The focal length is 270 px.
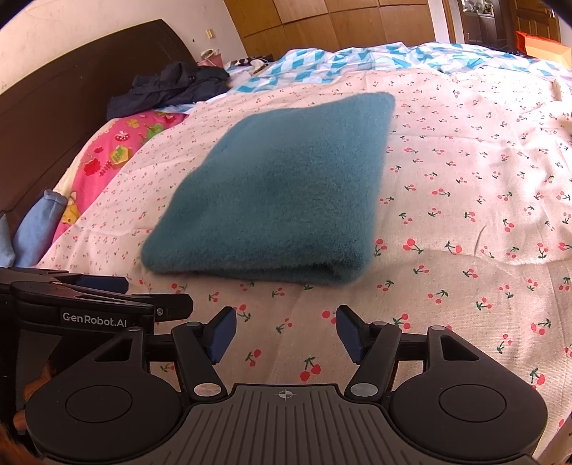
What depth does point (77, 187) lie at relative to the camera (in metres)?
0.494

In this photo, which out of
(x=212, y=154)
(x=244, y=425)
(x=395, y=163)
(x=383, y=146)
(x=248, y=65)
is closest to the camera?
(x=244, y=425)

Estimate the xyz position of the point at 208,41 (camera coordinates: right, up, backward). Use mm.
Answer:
(-583, 1541, -1495)

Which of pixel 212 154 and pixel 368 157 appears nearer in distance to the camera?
pixel 368 157

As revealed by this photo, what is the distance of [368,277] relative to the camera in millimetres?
190

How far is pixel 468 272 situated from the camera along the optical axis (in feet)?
0.534

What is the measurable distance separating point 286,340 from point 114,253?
0.285 m

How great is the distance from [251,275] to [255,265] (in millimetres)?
29

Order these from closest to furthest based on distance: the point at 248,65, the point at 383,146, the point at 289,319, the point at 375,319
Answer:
the point at 375,319 < the point at 289,319 < the point at 383,146 < the point at 248,65

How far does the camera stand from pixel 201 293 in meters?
0.229

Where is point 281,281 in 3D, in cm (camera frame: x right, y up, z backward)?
(-0.5, -2.7, -21.2)

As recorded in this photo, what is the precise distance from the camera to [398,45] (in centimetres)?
81.0

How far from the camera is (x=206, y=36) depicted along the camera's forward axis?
1.457 m

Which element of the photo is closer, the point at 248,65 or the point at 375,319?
the point at 375,319

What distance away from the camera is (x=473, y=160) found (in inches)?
9.43

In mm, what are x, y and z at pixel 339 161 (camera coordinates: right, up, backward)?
(40, 64, -191)

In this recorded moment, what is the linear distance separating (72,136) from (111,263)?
81.6 centimetres

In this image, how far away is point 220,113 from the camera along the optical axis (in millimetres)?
621

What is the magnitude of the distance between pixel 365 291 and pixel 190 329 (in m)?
0.132

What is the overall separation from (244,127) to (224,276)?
0.208m

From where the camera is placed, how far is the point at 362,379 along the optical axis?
0.199 feet

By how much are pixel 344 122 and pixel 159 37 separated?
4.924 ft
